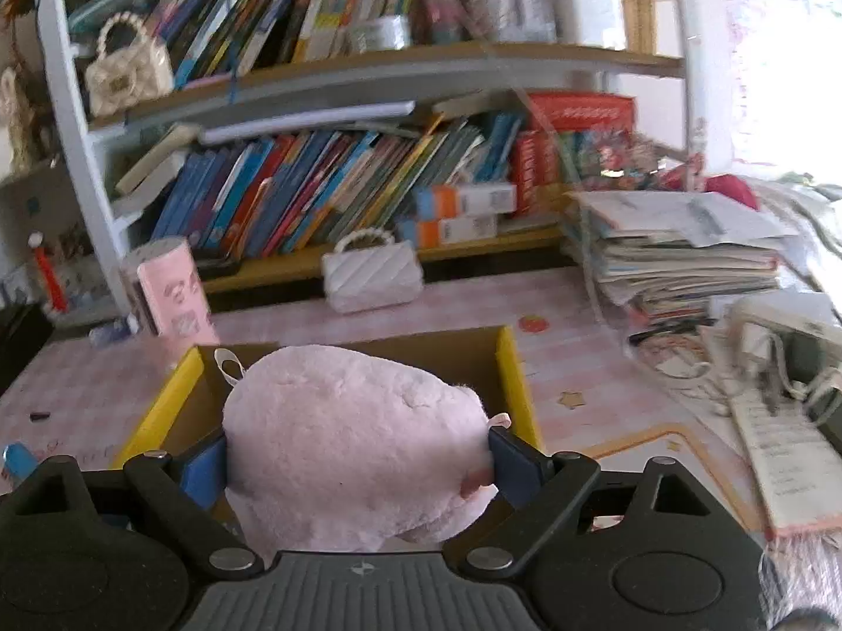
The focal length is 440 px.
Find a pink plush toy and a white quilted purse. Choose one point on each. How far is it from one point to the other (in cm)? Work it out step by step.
Pink plush toy: pixel (351, 441), depth: about 11.0 cm
White quilted purse: pixel (373, 278), depth: about 56.3 cm
Gap across the image: about 9.6 cm
Depth gap = 56.3 - 11.0 = 45.3 cm
Straight-line distance = sqrt(gap across the image^2 + depth gap^2) = sqrt(9.6^2 + 45.3^2) = 46.3 cm
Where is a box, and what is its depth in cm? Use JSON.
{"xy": [517, 383], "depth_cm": 24.7}
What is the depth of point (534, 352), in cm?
45.5
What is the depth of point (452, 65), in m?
0.57
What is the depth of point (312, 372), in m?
0.12
